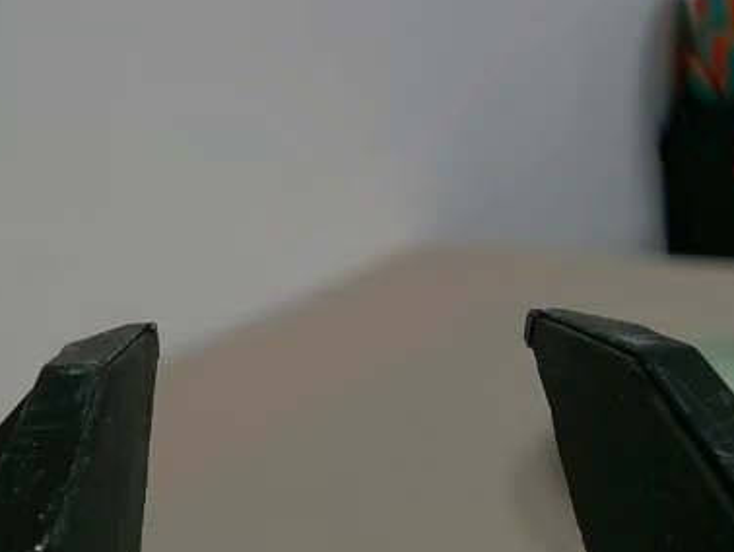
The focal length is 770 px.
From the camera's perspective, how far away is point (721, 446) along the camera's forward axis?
0.071 metres

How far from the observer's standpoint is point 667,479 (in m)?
0.074

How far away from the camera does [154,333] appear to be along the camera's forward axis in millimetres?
98

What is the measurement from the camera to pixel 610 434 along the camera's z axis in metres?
0.086

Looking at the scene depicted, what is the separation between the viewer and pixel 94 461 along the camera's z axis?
0.218 ft

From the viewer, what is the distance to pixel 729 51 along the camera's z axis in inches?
47.04

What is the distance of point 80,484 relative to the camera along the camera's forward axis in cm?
6.3

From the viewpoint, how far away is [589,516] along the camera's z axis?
0.092 m
